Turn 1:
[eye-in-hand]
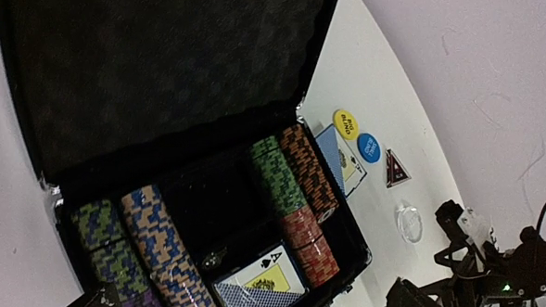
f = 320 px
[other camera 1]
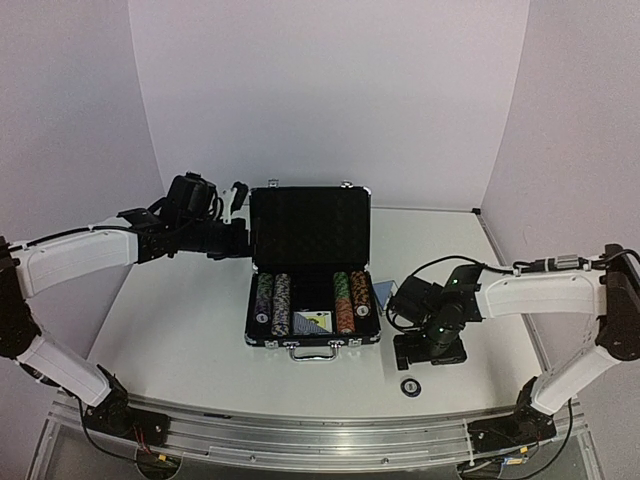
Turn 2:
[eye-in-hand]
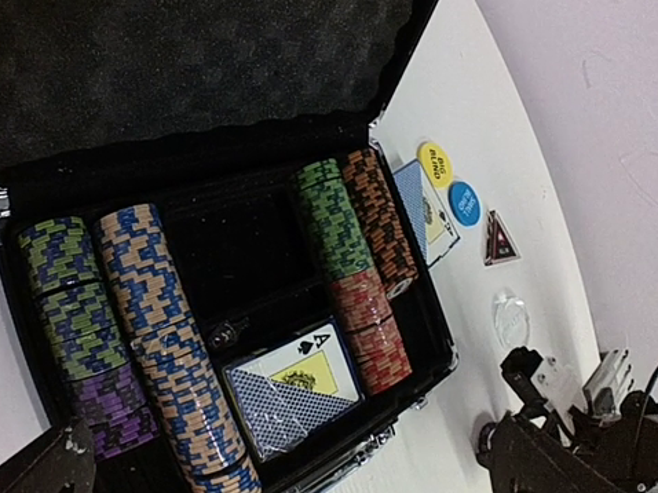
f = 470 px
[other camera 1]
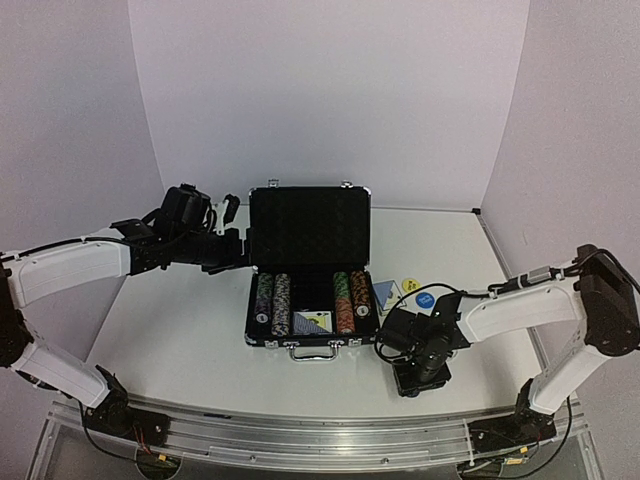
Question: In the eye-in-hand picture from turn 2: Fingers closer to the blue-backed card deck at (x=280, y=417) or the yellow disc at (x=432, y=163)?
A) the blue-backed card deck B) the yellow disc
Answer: A)

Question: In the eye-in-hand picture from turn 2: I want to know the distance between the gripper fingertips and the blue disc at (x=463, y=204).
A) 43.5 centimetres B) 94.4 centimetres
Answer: A)

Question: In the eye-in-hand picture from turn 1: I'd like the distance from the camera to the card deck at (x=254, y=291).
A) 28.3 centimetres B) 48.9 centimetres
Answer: A)

